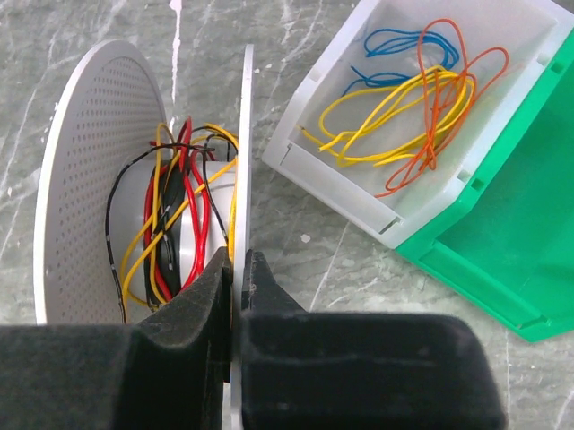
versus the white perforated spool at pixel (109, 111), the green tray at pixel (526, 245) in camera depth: farther
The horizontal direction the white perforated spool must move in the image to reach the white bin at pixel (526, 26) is right.
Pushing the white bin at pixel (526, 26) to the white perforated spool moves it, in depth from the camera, closer
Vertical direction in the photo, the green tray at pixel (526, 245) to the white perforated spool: up.
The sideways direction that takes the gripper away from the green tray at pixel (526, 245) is left.
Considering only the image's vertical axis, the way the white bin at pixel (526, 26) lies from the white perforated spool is up.
